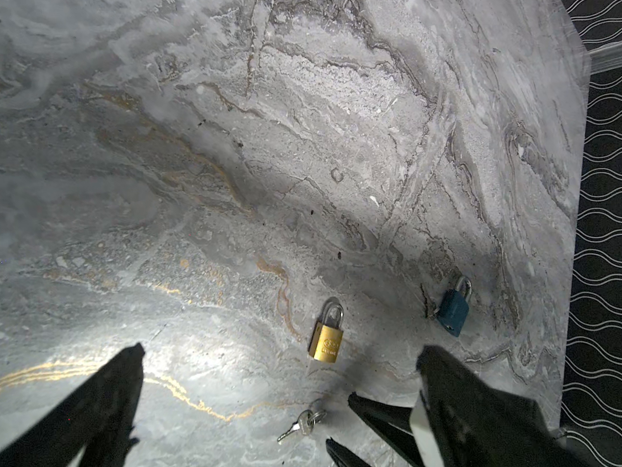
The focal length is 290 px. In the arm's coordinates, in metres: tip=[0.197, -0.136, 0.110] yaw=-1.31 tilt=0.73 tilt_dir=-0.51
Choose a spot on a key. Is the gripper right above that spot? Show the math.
Key: at (302, 423)
Where the gripper would land: (192, 291)
Offset right in the image ≈ 0.088 m
Offset up in the image ≈ -0.108 m
Image right, in the arm's axes = (cos(yaw), sin(yaw)) = (cos(-1.31), sin(-1.31)) = (0.258, -0.966)
Image up, in the arm's axes = (-sin(yaw), cos(yaw)) = (0.966, 0.258)
Move = offset right × image right + offset up × image up = 0.088 × (0.258, -0.966) + (-0.108) × (0.966, 0.258) = (-0.082, -0.113) m
New position = tip + move = (0.197, -0.136) + (-0.082, -0.113) = (0.115, -0.249) m
Length of the move = √((-0.082)² + (-0.113)²) = 0.140 m
Lined up (within 0.02 m)? 0.140 ≥ 0.02, so no
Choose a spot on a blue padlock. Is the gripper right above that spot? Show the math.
Blue padlock: at (454, 306)
Where the gripper would land: (192, 291)
Offset right in the image ≈ 0.283 m
Offset up in the image ≈ -0.053 m
Image right, in the arm's axes = (cos(yaw), sin(yaw)) = (cos(-1.31), sin(-1.31)) = (0.258, -0.966)
Image up, in the arm's axes = (-sin(yaw), cos(yaw)) = (0.966, 0.258)
Move = offset right × image right + offset up × image up = 0.283 × (0.258, -0.966) + (-0.053) × (0.966, 0.258) = (0.022, -0.287) m
New position = tip + move = (0.197, -0.136) + (0.022, -0.287) = (0.219, -0.423) m
Length of the move = √(0.022² + (-0.287)²) = 0.288 m
Lined up (within 0.02 m)? 0.288 ≥ 0.02, so no
